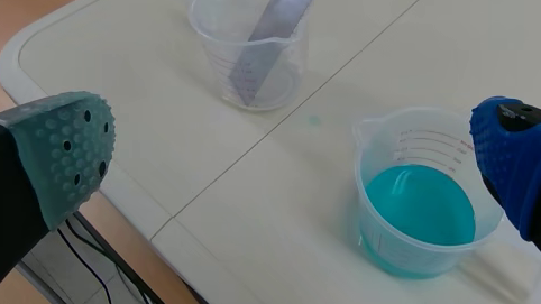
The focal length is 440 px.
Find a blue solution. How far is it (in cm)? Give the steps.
Position in the image: (419, 206)
Edges: (372, 177), (475, 229)
Apparent size = √((475 − 372)² + (229 − 177)²) = 115 px
Physical size ≈ 7.9 cm
Depth = focal length × physical size / apparent size = 440 × 7.9 / 115 = 30.2 cm
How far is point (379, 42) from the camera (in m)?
0.443
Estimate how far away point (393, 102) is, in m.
0.396
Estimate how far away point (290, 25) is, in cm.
35.0
